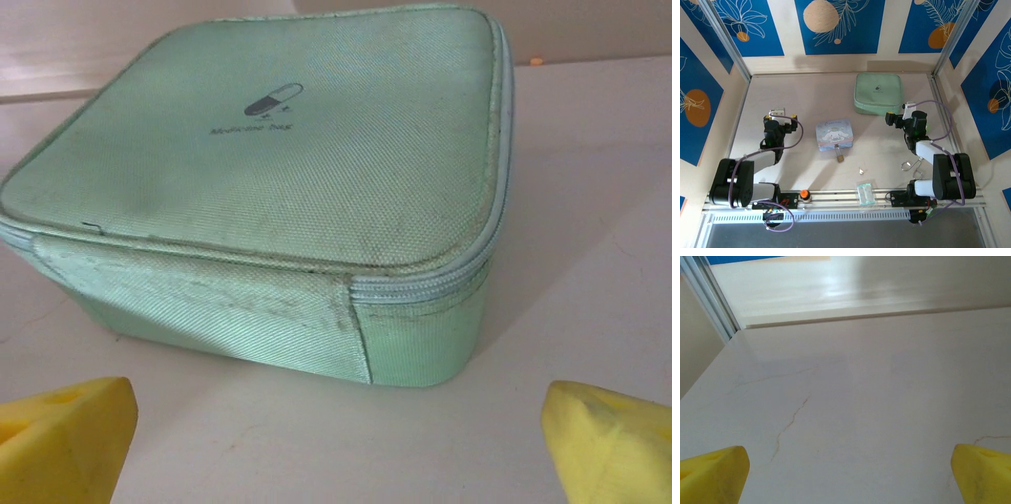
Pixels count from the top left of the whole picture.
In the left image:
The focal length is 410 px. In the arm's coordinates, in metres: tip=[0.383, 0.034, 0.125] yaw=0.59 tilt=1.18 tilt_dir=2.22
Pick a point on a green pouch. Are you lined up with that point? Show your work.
Green pouch: pixel (285, 201)
Going straight down, the gripper lands at: (373, 496)
Offset right in the picture ≈ -0.026 m
Offset up in the picture ≈ 0.094 m
Picture right, in the arm's axes = (cos(yaw), sin(yaw)) = (cos(0.59), sin(0.59)) = (0.831, 0.556)
Picture up, in the arm's axes = (-sin(yaw), cos(yaw)) = (-0.556, 0.831)
Move = offset right × picture right + offset up × picture up = -0.026 × (0.831, 0.556) + 0.094 × (-0.556, 0.831) = (-0.074, 0.064) m
New position = tip + move = (0.383, 0.034) + (-0.074, 0.064) = (0.309, 0.098) m
Length of the move = √((-0.074)² + 0.064²) = 0.098 m
Lined up (within 0.02 m)? 0.098 ≥ 0.02, so no
